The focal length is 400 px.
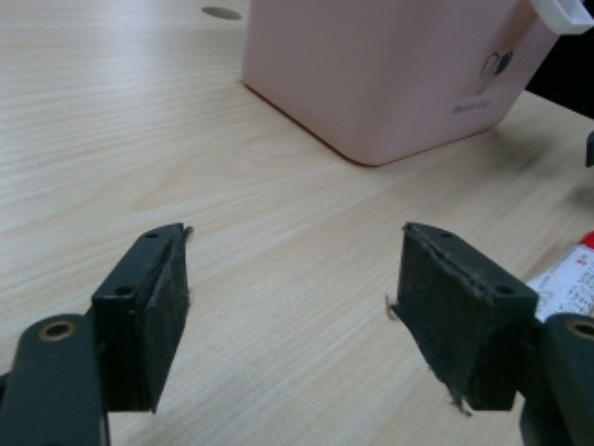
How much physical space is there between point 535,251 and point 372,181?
10.0 centimetres

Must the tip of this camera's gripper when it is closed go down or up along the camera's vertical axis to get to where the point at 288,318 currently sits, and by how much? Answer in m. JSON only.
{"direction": "down", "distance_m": 0.029}

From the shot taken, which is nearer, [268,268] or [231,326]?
[231,326]

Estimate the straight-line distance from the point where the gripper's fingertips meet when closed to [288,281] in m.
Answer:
0.06

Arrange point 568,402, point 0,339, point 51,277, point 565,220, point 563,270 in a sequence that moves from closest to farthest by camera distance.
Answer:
point 568,402 → point 0,339 → point 51,277 → point 563,270 → point 565,220

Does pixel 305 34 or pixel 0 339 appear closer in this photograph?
pixel 0 339

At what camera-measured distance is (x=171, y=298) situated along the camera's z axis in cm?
8.7

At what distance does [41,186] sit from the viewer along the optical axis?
0.17 metres

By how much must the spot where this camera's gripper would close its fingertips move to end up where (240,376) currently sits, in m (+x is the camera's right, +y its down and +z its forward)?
(-0.018, 0.043, 0.019)

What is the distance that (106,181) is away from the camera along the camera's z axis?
7.44 inches

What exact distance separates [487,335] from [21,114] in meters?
0.25

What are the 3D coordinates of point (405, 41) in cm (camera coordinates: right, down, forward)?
(5.6, -9.5, 21.6)

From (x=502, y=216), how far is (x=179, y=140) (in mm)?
205

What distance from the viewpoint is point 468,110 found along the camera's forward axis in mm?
304

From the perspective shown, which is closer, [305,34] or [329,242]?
[329,242]

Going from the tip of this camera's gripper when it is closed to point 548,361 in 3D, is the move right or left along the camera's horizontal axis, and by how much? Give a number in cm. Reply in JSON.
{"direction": "right", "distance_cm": 3.9}

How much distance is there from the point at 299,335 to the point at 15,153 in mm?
163

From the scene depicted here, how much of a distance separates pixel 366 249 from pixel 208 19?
36.3cm

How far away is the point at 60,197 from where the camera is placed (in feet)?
0.57

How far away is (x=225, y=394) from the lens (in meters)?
0.13

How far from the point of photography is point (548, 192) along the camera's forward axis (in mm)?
312

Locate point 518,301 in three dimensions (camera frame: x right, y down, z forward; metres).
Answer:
(0.037, 0.013, 0.070)

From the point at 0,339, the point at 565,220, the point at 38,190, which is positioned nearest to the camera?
the point at 0,339

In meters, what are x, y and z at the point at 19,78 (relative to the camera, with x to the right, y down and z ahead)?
(-0.177, -0.092, 0.241)

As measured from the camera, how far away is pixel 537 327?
7.2cm

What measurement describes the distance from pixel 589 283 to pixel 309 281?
133mm

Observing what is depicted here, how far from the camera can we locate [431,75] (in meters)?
0.24
